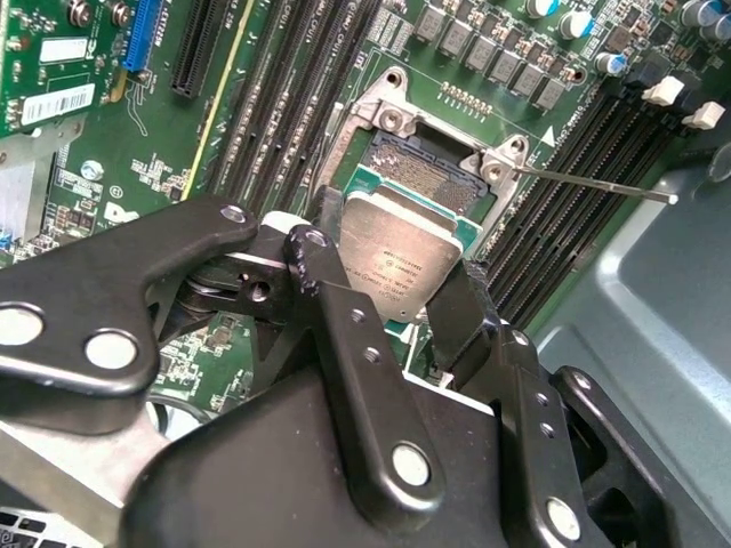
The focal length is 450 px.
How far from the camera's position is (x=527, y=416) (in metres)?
0.09

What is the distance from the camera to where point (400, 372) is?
0.08m

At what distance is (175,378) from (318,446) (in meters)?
0.19

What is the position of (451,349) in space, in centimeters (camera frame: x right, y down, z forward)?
(2.6, 2.3, 13.4)

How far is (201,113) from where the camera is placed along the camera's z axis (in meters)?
0.17

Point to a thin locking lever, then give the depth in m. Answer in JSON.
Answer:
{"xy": [594, 185], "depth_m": 0.136}

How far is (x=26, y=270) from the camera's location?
0.07 metres

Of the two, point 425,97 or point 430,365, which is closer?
point 425,97

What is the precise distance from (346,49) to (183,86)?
0.06 m

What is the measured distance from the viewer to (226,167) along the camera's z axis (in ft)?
0.58

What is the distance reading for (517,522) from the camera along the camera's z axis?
0.07m

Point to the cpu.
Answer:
[401, 252]

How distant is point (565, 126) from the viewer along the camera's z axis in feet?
0.58

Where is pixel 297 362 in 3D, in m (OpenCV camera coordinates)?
(-0.014, 0.019, 0.095)

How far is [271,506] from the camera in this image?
0.06 m

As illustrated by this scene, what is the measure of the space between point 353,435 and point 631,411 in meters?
0.14

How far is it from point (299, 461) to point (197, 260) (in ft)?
0.15

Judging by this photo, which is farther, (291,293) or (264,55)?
(264,55)
